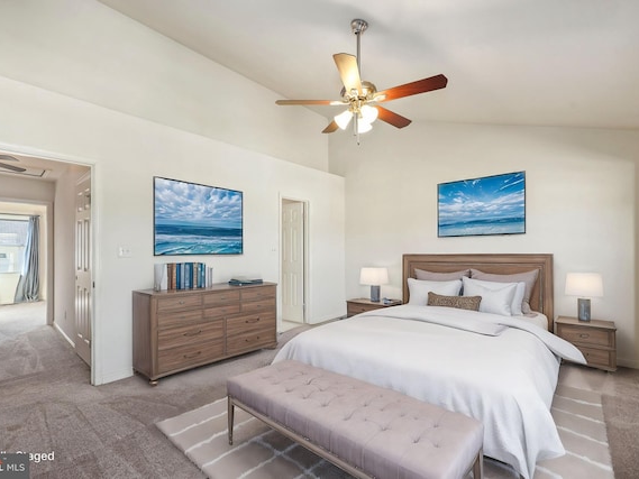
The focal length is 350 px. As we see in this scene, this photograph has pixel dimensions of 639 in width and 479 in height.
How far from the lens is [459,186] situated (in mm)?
4725

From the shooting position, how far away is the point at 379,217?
5596 millimetres

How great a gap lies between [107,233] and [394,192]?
3.90 meters

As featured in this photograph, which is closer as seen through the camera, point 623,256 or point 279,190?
point 623,256

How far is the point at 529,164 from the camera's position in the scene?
421cm

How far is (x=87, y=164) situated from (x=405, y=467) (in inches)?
137

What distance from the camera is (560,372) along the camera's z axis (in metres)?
3.54

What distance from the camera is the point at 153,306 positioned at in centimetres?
317

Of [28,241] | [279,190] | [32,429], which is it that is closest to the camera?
[32,429]

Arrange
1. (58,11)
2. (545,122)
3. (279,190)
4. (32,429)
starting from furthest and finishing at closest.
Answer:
1. (279,190)
2. (545,122)
3. (58,11)
4. (32,429)

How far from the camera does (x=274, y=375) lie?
89.4 inches

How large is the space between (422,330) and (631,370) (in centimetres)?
247

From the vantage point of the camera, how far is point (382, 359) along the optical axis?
2320 millimetres

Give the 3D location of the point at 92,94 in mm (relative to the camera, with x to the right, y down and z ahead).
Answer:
(-2283, -1456, 3432)

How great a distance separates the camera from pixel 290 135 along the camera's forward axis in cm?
556

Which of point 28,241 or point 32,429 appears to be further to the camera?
point 28,241

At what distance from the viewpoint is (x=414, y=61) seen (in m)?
3.08

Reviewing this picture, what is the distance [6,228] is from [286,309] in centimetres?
762

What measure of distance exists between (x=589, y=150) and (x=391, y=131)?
8.22 ft

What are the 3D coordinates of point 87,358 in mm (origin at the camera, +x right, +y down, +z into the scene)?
(-2510, 1285, 3680)

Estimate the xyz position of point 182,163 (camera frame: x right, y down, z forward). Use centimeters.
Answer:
(-157, -87, 392)

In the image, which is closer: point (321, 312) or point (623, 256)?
point (623, 256)

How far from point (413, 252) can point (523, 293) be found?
5.27ft
